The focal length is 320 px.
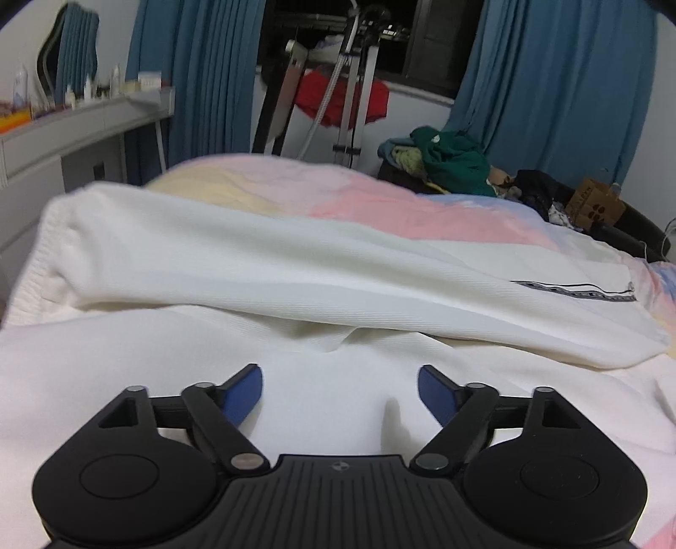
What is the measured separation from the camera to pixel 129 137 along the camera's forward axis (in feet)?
4.801

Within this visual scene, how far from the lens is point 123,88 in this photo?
3.573 ft

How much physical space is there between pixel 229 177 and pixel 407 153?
1.162m

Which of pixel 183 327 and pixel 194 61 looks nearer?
pixel 183 327

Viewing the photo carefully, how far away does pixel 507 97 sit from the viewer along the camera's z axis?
4.225ft

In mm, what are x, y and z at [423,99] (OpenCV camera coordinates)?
(483, -1085, 1467)

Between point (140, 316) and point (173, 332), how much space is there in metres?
0.030

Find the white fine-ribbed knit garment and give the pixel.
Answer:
(296, 270)

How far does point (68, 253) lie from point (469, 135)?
5.353ft

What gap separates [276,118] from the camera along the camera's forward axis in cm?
93.5

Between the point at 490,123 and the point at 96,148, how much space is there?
2207 mm

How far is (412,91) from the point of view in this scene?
1435mm

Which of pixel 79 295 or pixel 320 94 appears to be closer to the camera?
pixel 79 295

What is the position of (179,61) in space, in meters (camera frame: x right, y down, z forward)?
(-0.894, -1.333, 1.269)

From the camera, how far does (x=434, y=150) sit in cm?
124.2

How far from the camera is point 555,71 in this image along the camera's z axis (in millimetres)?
1144

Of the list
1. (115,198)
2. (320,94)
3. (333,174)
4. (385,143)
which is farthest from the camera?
(385,143)

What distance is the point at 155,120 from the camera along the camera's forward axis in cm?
127.6
